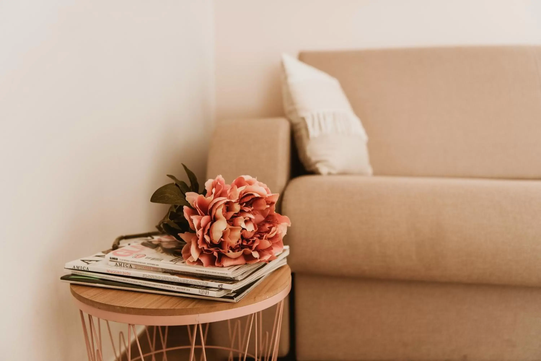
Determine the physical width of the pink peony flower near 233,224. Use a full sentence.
The span of the pink peony flower near 233,224 from edge to edge is 13.8 cm.
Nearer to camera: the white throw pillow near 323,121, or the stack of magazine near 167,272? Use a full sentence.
Between the stack of magazine near 167,272 and the white throw pillow near 323,121, the nearer to the camera turns out to be the stack of magazine.
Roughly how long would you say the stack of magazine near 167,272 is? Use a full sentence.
The real-world length of the stack of magazine near 167,272 comes to approximately 32.7 cm.
